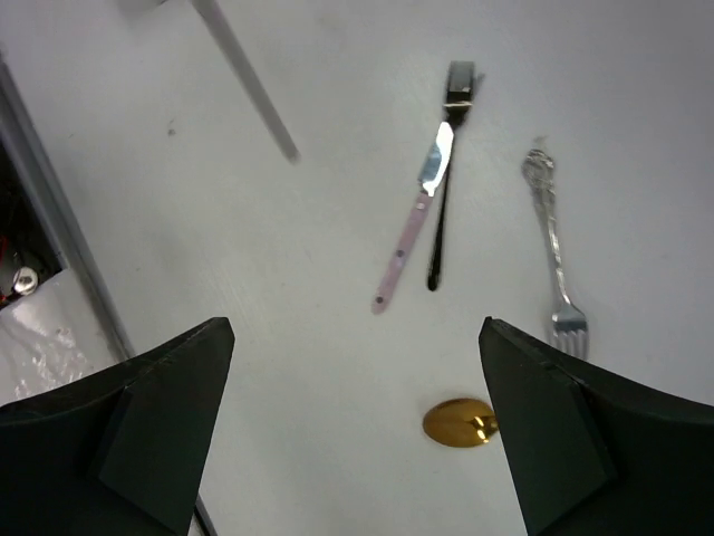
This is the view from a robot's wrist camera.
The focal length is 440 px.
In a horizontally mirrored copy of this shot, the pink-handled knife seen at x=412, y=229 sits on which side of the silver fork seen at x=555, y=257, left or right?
right
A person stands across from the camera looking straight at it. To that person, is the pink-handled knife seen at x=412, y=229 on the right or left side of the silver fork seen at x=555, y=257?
right
